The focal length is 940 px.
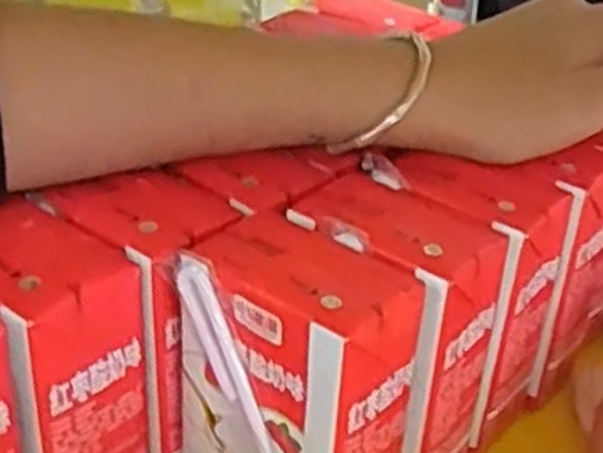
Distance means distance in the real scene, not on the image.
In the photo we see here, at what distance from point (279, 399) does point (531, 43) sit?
0.160 meters

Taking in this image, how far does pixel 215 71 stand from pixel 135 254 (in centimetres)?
6.5

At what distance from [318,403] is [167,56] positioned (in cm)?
11.9

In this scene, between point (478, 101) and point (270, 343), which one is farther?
point (478, 101)

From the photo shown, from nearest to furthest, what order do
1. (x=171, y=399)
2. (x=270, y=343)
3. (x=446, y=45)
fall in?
(x=270, y=343)
(x=171, y=399)
(x=446, y=45)

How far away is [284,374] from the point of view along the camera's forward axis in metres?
0.277

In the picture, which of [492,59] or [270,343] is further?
[492,59]

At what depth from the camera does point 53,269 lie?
0.907ft

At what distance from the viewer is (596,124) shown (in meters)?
0.331

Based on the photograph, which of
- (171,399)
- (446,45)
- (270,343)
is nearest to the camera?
(270,343)

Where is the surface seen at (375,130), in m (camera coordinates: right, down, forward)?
(0.026, -0.033, 0.326)

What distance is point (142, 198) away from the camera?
0.310 metres

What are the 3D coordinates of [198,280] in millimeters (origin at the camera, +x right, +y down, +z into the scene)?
(-30, 16, 282)

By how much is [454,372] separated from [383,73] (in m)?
0.104

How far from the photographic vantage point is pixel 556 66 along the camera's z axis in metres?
0.332

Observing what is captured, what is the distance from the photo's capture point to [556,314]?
1.189 feet

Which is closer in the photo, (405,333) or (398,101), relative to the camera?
(405,333)

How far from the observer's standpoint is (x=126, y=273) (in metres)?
0.282

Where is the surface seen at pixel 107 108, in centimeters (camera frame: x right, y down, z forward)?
(-6.0, -3.7, 29.8)

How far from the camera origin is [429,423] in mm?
309

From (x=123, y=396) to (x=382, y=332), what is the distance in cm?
8.6

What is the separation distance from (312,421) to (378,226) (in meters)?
0.067

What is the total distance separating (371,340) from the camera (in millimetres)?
263
